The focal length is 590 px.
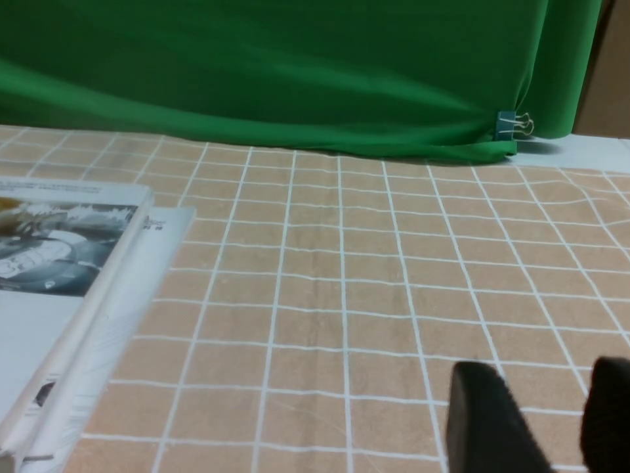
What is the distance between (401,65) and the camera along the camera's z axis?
0.621 meters

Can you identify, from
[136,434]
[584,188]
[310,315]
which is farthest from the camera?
[584,188]

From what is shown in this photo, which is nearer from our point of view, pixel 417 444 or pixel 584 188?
pixel 417 444

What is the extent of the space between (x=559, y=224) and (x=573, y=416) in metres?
0.232

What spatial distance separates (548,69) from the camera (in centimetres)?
63.9

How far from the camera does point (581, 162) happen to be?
0.633 meters

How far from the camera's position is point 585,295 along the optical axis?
0.415 meters

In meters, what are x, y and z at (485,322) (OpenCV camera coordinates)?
(0.110, 0.056, 0.380)

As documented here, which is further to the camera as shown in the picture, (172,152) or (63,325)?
(172,152)

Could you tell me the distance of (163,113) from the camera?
0.643 m

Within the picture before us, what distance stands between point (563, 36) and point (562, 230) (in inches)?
9.49

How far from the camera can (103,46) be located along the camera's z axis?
0.618 m

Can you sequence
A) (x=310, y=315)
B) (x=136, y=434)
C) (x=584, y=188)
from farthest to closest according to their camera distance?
(x=584, y=188) > (x=310, y=315) > (x=136, y=434)

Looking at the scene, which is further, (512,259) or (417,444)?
(512,259)

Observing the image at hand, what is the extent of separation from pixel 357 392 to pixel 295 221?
0.192 m

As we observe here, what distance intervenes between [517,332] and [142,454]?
0.234m

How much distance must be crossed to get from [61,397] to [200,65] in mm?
415

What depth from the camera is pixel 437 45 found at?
0.609m

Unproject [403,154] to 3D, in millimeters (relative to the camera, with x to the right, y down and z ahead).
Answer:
(92, -85, 617)

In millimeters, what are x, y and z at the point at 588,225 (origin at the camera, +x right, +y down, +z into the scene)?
(235, -10, 510)

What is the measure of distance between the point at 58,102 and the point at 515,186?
1.552ft

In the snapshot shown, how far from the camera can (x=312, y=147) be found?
62.5 centimetres

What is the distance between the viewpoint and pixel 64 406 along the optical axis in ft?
0.967
